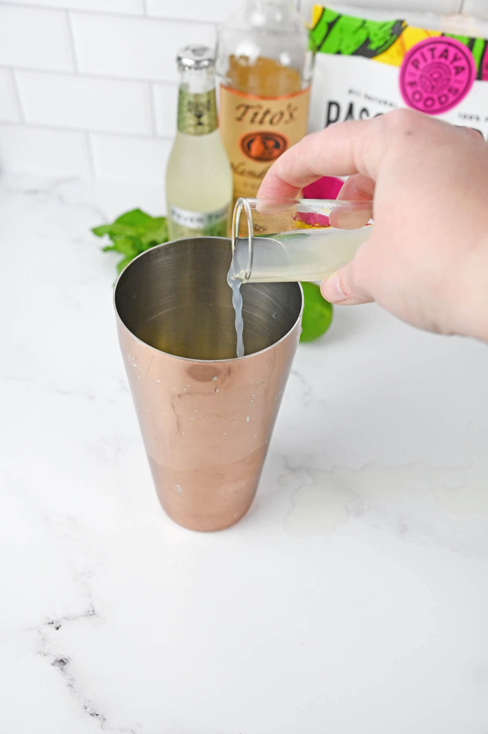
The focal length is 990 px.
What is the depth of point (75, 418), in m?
0.63
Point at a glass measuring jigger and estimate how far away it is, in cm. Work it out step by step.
Location: (295, 238)
Endpoints: (232, 248), (371, 223)
Size in pixels = √((371 − 232)² + (248 − 223)²) = 141 px
True size ≈ 7.1 cm
Distance = focal length × true size / size in pixels = 990 × 7.1 / 141 = 49.9 cm
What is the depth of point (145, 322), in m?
0.55
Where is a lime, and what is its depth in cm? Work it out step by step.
Location: (315, 313)
Endpoints: (314, 283), (315, 338)
Size in pixels = √((315 − 314)² + (338 − 283)²) = 55 px
True size ≈ 3.7 cm
Distance = focal length × true size / size in pixels = 990 × 3.7 / 55 = 66.6 cm
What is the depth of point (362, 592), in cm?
54.6
